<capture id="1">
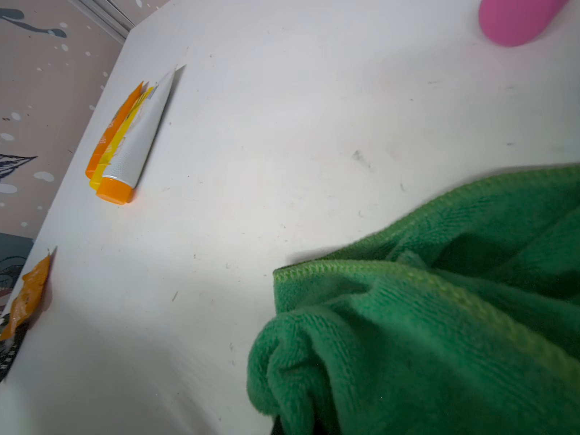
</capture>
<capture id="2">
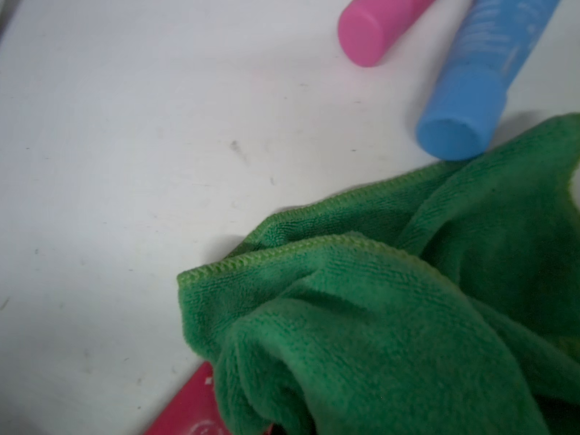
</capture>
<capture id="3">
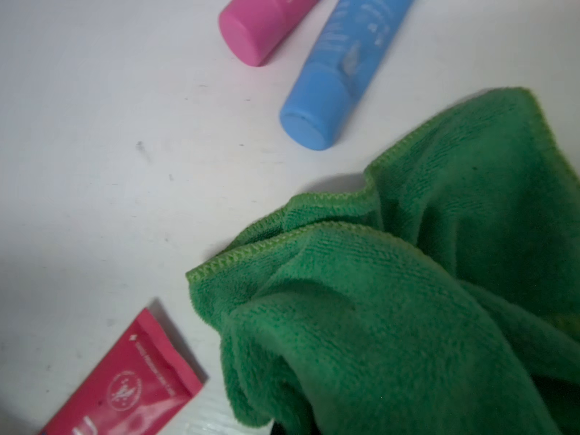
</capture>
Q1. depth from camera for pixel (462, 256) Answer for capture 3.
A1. Depth: 9.0 centimetres.

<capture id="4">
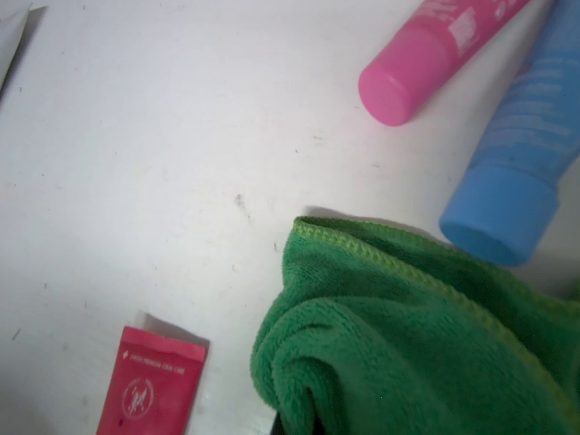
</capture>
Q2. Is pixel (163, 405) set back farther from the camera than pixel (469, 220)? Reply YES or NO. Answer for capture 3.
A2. YES

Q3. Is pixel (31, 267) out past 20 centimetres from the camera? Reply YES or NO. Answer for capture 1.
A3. YES

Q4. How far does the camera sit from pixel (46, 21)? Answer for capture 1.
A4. Pixel (46, 21) sits about 47.7 centimetres away.

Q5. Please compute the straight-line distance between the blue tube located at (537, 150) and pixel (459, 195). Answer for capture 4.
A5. Close to 2.7 centimetres.

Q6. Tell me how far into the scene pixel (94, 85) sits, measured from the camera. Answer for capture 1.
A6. About 53.9 centimetres from the camera.

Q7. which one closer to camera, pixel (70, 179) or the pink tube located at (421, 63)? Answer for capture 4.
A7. Closer: the pink tube located at (421, 63)

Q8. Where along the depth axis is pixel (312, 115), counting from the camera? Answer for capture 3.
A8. It's 10.4 centimetres away.

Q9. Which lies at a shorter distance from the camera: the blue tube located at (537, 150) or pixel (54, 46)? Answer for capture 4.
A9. Going with the blue tube located at (537, 150).

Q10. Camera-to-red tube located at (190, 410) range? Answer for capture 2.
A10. Somewhere near 10.5 centimetres.

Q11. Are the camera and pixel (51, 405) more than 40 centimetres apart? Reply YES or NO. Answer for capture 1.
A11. NO

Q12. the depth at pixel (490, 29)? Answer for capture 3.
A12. It's about 11.9 centimetres away.

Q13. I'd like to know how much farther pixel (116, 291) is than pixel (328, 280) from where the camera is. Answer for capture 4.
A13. About 4.6 centimetres.

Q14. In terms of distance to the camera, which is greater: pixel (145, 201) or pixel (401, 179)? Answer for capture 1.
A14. Pixel (145, 201) is further away.

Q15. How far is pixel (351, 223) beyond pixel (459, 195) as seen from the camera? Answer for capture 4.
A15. Roughly 2.3 centimetres.

